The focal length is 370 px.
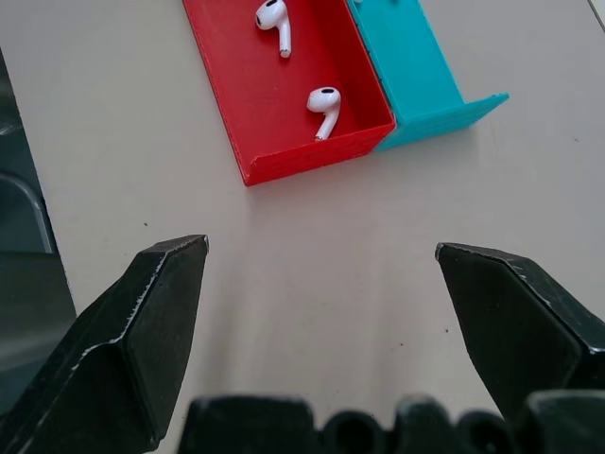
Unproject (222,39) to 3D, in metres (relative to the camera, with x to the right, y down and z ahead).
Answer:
(-0.040, -0.101, 0.200)

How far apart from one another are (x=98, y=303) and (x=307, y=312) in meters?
0.124

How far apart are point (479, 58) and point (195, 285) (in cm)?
24.1

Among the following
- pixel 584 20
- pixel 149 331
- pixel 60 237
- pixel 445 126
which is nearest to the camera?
pixel 149 331

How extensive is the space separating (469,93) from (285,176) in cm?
13.4

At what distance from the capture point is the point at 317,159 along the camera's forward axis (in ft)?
0.599

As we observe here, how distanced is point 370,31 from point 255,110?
3.60 inches

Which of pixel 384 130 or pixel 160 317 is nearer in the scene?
pixel 160 317

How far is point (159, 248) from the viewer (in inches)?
3.25

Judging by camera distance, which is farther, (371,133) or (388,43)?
(388,43)

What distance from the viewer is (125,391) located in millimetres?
61

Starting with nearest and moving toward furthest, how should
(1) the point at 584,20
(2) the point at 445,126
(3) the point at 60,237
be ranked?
(3) the point at 60,237 < (2) the point at 445,126 < (1) the point at 584,20

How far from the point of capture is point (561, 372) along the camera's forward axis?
6.1 cm

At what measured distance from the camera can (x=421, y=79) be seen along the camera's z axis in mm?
223

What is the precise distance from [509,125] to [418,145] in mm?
69

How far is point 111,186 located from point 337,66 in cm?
13.4

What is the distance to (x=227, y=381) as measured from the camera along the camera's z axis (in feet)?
0.532

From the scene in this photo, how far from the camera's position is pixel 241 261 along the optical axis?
176 millimetres

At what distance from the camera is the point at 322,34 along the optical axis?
210 millimetres

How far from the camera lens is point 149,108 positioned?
18.3 cm

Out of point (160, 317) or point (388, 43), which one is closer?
point (160, 317)

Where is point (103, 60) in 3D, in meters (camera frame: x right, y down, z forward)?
(-0.096, -0.082, 0.183)

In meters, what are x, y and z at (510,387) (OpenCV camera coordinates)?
(0.042, 0.032, 0.073)
